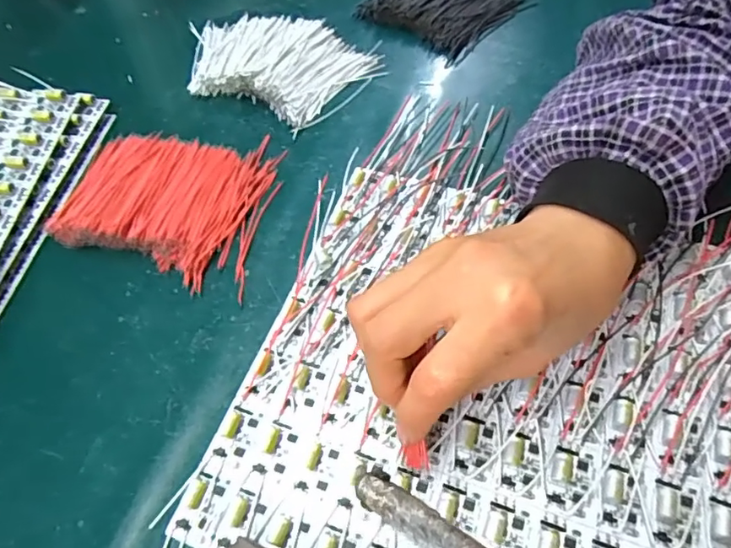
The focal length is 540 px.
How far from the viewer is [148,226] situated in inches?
13.25

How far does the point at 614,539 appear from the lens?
0.771ft

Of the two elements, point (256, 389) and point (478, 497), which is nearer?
point (478, 497)

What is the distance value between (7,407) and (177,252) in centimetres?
12.1

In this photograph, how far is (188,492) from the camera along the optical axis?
0.251 meters

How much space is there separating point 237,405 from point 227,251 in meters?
0.101

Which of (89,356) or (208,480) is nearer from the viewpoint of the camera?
(208,480)

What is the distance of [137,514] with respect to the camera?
0.831 feet

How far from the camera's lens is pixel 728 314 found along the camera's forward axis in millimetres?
278

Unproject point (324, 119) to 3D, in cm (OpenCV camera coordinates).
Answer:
(-3.0, -11.4, 39.7)

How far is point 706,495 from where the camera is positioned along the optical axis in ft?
0.788

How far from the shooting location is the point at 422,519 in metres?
0.180

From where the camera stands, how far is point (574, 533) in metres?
0.237

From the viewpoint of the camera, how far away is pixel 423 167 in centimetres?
35.5

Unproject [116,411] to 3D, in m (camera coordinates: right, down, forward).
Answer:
(-0.131, 0.072, 0.283)

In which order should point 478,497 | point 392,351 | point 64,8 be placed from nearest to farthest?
1. point 392,351
2. point 478,497
3. point 64,8

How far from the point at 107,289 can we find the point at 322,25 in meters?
0.267

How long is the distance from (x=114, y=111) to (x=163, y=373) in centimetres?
23.4

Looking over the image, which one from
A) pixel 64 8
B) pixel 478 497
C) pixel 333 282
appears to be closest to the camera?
pixel 478 497

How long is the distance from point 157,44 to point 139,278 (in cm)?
25.0

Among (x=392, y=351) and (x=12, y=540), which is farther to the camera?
(x=12, y=540)

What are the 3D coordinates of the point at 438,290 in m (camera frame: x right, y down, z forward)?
(0.029, 0.007, 0.214)

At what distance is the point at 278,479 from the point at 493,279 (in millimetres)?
143
